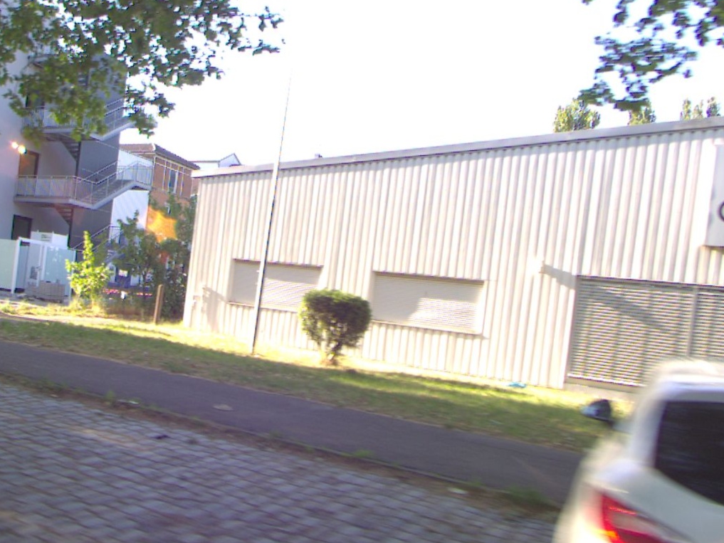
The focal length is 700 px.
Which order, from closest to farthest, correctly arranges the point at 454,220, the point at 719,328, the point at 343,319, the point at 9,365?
the point at 9,365 → the point at 343,319 → the point at 719,328 → the point at 454,220

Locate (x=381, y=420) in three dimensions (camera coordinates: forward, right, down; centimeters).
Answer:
(882, 23, 181)

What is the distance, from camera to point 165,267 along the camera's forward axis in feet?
89.6

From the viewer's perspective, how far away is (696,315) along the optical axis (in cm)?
1612

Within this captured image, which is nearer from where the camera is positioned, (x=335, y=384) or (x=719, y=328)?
(x=335, y=384)

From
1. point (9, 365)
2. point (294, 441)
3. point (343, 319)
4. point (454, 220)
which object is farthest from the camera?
point (454, 220)

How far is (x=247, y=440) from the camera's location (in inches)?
273

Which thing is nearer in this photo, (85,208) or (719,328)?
(719,328)

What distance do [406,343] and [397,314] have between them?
79 cm

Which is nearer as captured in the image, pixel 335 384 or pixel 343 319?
pixel 335 384

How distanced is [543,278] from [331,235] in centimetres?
567

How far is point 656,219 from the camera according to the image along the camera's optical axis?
1664 cm

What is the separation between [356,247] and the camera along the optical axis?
63.4ft

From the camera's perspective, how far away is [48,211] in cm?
3531

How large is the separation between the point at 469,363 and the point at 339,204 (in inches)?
213

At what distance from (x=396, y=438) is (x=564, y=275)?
10.4 m

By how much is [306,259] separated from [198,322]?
4.09m

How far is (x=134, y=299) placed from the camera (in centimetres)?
2616

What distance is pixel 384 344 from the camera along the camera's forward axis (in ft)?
61.5

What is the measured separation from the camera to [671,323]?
53.5ft

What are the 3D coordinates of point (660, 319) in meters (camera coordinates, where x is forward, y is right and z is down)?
(16.39, 6.42, 1.05)

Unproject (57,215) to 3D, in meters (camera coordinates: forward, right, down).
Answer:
(35.84, -16.20, -2.91)

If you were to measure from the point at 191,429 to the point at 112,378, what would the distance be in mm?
2922
